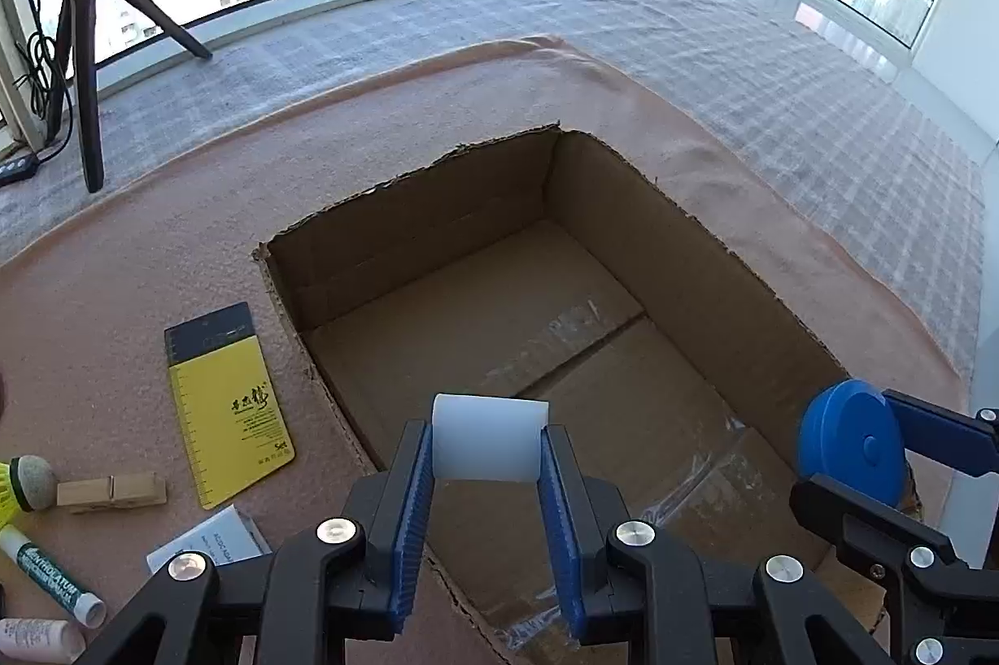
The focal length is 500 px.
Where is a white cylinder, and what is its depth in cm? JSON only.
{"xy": [487, 437], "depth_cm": 11.8}
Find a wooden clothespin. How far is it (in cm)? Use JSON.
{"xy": [111, 492], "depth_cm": 16.3}
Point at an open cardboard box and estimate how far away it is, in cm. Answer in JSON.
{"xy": [743, 311], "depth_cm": 20.7}
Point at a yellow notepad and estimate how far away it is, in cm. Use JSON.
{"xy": [229, 405], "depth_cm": 20.6}
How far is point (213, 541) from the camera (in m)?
0.152
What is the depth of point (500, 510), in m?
0.191
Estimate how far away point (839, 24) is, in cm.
83.2
